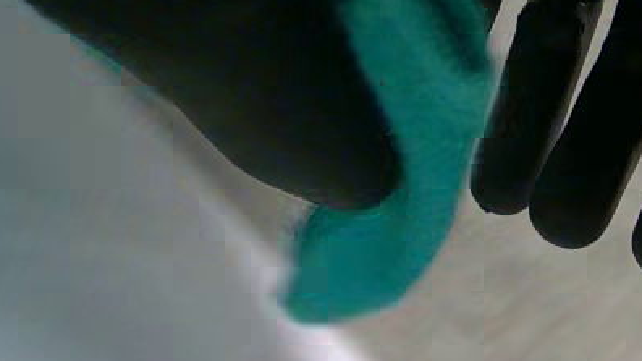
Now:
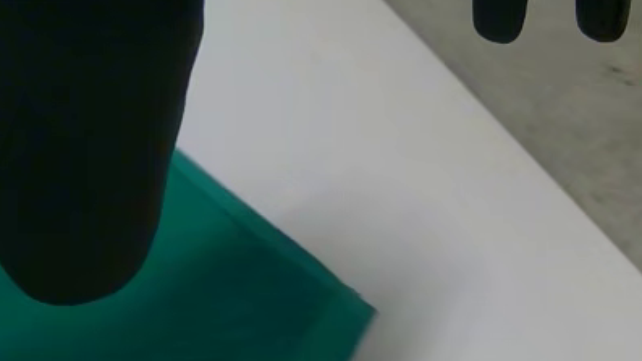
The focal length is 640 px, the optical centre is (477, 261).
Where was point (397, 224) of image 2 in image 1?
out of view
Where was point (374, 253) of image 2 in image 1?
out of view
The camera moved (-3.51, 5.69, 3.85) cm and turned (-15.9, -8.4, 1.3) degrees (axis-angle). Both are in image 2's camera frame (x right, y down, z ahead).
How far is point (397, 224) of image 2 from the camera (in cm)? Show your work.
Match in image 1: out of view, so can't triangulate
Estimated depth ≈ 39.4 cm
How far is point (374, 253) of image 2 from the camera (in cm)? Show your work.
Match in image 1: out of view, so can't triangulate
Estimated depth ≈ 36.5 cm
